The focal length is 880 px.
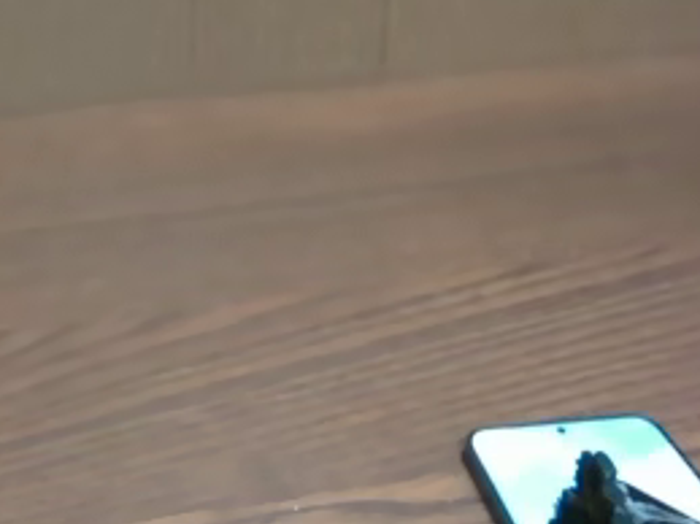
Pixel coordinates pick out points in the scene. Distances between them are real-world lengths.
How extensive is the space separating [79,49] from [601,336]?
0.375 m

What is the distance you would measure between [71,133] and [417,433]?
326mm

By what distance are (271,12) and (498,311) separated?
0.977 ft

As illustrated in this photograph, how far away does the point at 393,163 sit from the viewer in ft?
1.839

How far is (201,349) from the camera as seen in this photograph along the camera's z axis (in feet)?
1.266

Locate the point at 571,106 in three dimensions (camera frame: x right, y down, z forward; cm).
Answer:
(15.1, -11.0, 65.8)

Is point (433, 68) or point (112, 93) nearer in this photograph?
point (112, 93)

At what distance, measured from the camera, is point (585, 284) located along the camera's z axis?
0.463 metres

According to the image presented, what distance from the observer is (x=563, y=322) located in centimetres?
43.2

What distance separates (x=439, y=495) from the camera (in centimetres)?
33.4

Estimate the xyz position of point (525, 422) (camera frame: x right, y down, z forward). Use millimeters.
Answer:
(66, 62, 370)

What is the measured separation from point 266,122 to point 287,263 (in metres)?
0.172

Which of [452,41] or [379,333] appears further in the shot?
[452,41]

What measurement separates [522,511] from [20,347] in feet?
0.696

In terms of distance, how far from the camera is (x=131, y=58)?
0.596 metres

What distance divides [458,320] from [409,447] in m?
0.089

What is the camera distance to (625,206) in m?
0.537

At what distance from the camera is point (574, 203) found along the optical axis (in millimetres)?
535

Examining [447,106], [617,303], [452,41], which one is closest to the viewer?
[617,303]

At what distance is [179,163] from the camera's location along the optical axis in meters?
0.533

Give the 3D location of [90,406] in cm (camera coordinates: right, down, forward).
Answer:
(-10.5, 5.9, 34.7)

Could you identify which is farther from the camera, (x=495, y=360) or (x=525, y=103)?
(x=525, y=103)

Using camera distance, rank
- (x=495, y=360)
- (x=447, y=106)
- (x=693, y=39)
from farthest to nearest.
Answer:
(x=693, y=39) > (x=447, y=106) > (x=495, y=360)
